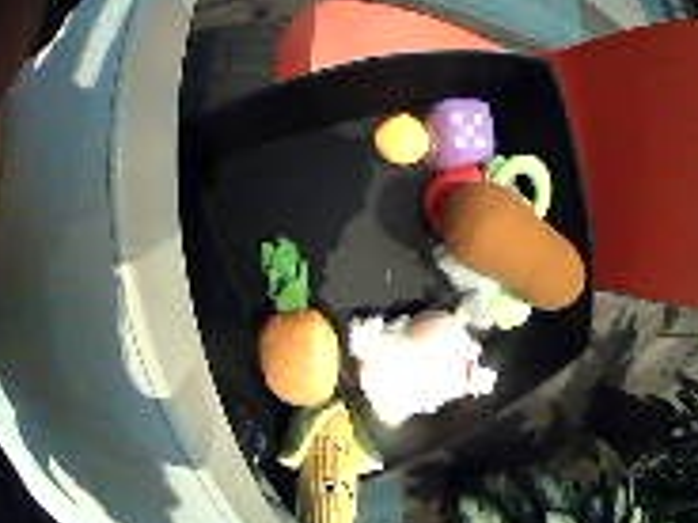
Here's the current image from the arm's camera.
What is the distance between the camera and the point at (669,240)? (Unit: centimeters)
20.4 centimeters
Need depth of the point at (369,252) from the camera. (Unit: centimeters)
35.1 centimeters
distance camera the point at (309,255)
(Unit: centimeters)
34.0 centimeters
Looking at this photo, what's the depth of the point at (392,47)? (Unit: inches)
11.7 inches
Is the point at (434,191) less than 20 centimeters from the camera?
No
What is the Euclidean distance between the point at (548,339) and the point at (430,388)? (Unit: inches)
8.2 inches
